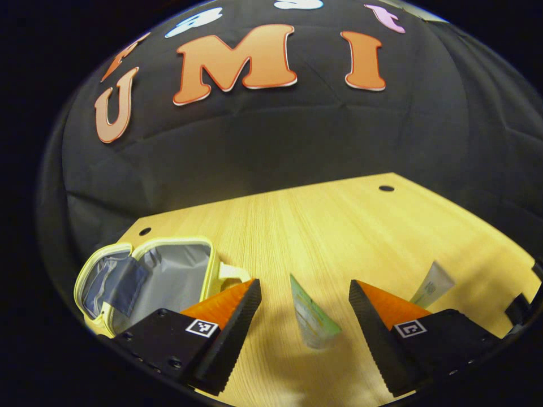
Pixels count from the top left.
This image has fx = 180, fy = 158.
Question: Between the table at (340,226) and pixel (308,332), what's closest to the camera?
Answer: Pixel (308,332)

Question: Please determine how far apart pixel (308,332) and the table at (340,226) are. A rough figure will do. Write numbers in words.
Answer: Two hundred seventy-seven millimetres

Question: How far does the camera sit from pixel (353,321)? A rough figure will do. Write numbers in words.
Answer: One hundred seventy-eight millimetres

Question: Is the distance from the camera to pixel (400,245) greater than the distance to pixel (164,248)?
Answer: Nope

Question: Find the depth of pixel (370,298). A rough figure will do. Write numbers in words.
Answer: Ninety-eight millimetres

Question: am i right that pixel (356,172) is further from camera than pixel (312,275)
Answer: Yep

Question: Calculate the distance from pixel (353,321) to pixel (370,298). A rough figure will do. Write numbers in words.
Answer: One hundred thirty-eight millimetres

